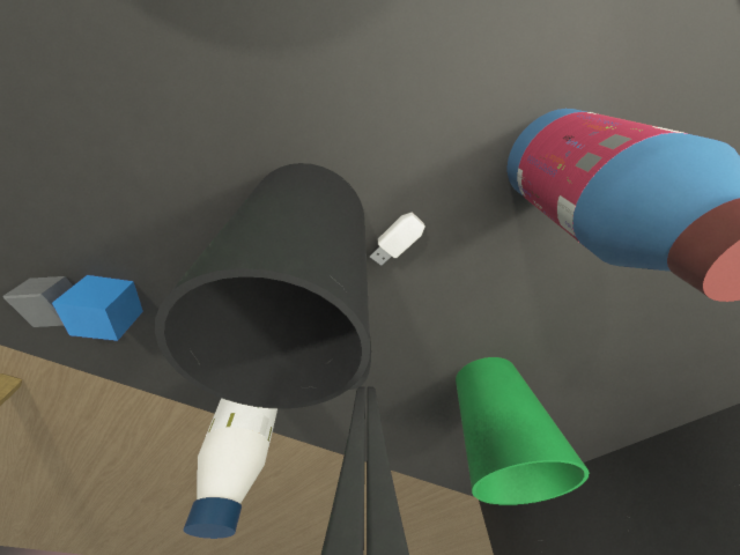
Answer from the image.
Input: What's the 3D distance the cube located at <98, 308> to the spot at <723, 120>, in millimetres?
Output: 406 mm
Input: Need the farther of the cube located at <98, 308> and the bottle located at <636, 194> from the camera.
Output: The cube
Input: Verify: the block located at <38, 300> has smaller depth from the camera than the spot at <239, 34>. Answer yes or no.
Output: No
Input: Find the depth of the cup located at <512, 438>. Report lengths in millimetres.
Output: 222 mm
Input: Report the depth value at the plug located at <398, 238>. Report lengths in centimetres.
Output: 20.0 cm
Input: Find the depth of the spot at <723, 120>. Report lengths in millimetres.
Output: 172 mm
